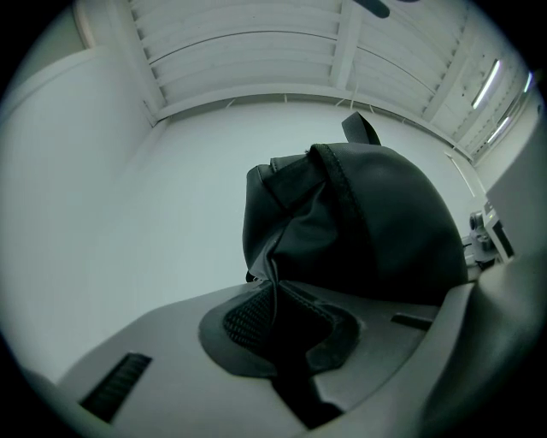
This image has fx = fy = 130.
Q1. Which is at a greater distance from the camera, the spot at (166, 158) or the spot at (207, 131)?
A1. the spot at (207, 131)

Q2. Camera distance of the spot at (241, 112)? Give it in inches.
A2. approx. 34.8 inches

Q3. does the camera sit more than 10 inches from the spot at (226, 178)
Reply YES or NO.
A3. YES

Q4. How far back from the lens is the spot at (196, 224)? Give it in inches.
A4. approx. 19.1 inches

